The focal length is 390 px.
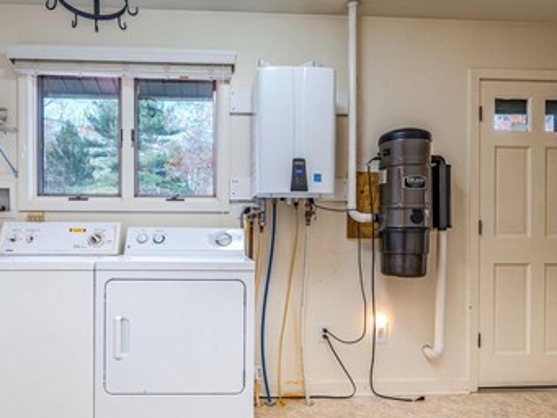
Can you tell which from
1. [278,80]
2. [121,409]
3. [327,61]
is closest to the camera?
[121,409]

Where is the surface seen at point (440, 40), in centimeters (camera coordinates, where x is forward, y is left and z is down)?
(288, -102, -108)

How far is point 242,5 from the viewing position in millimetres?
2568

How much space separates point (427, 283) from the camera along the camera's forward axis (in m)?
2.71

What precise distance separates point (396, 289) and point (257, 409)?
1.17 meters

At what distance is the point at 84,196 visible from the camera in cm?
234

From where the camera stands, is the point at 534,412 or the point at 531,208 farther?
the point at 531,208

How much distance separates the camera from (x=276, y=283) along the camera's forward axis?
2516 mm

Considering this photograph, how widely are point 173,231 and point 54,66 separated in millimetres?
1246

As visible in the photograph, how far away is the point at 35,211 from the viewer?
2.24 meters

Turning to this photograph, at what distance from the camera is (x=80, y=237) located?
2.08 m

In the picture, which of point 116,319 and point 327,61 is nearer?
point 116,319

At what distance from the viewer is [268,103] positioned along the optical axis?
7.40ft

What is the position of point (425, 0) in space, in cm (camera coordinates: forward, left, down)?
(267, -85, -124)

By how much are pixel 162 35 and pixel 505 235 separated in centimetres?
259

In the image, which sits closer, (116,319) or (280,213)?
(116,319)

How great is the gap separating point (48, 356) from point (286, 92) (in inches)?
70.6

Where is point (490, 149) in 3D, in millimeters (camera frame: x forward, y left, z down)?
(2875, -1359, -366)

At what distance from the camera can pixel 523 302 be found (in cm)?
284

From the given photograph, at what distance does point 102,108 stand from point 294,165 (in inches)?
51.2

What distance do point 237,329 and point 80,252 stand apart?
105cm

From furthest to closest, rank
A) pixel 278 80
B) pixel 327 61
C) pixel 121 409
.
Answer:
pixel 327 61 → pixel 278 80 → pixel 121 409

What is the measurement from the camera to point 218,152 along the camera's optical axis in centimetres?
252
